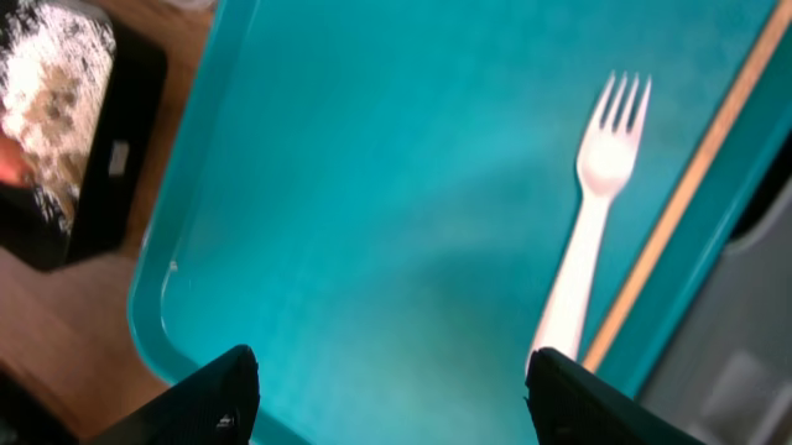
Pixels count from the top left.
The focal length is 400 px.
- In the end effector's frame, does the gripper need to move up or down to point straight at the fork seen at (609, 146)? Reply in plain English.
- In gripper coordinates, the vertical direction toward the fork seen at (609, 146) is up.
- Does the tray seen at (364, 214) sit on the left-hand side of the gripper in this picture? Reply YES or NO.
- YES
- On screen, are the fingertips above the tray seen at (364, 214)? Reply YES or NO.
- NO.
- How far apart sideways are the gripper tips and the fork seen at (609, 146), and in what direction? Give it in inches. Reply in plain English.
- The side-to-side move that centers the gripper on the fork seen at (609, 146) is 4.1 in right.
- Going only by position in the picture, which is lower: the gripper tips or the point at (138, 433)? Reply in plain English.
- The point at (138, 433) is lower in the picture.
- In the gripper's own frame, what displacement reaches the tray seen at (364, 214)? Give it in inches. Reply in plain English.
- The fingertips will meet the tray seen at (364, 214) after a gripper-frame move of 0.7 in left, 1.0 in down and 5.9 in forward.
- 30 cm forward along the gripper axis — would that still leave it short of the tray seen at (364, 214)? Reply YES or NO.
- NO
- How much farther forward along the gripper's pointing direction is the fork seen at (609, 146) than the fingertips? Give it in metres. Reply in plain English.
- The approach-axis offset between the TCP and the fork seen at (609, 146) is 0.119 m.
